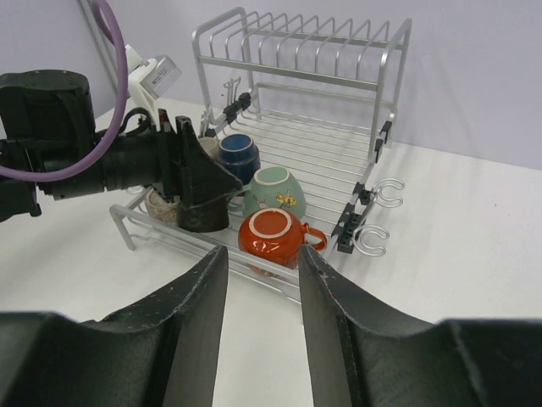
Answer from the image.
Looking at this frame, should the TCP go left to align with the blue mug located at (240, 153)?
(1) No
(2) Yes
2
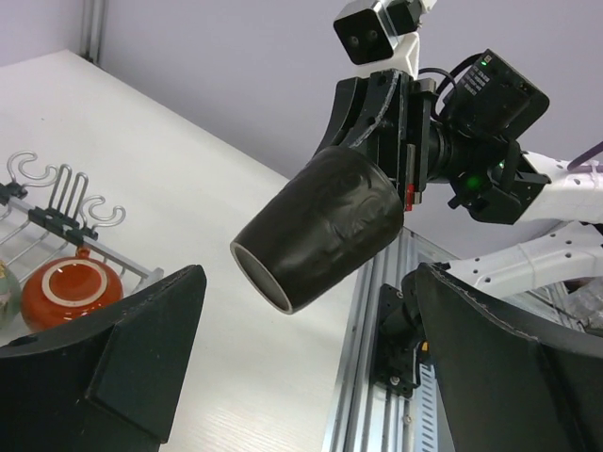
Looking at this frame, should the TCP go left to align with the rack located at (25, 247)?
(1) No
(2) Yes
2
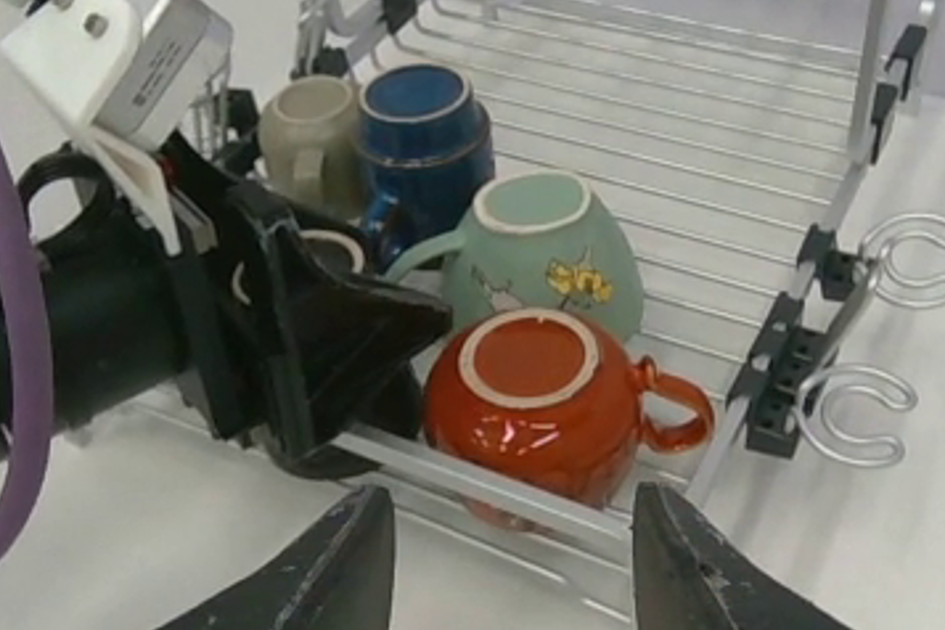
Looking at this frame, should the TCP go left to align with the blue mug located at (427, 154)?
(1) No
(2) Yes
2
